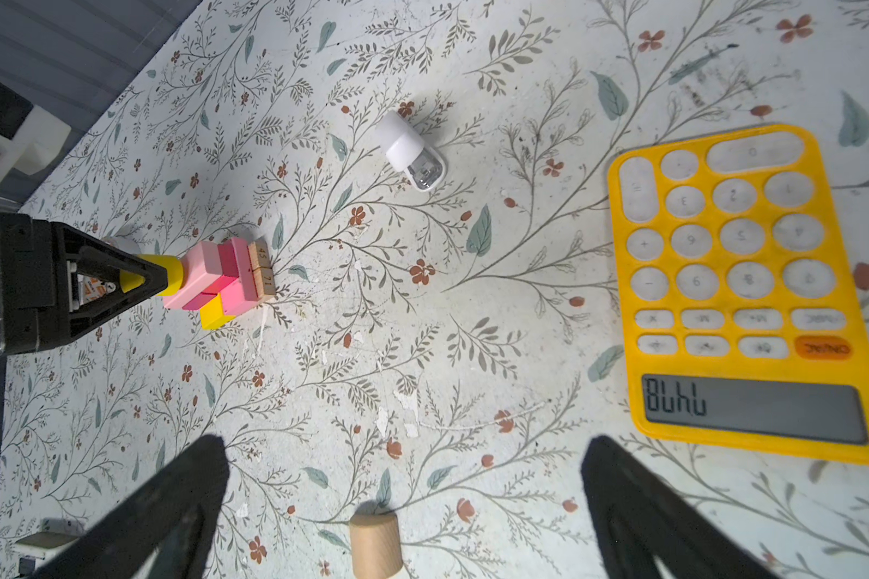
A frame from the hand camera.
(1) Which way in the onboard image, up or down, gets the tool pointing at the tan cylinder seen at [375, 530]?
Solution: down
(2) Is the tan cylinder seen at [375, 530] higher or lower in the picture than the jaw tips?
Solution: lower
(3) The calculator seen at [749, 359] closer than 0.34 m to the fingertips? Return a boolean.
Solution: true
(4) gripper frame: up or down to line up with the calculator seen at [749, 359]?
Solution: down
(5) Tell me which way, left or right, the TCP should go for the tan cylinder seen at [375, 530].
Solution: left
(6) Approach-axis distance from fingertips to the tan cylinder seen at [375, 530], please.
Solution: 0.072 m
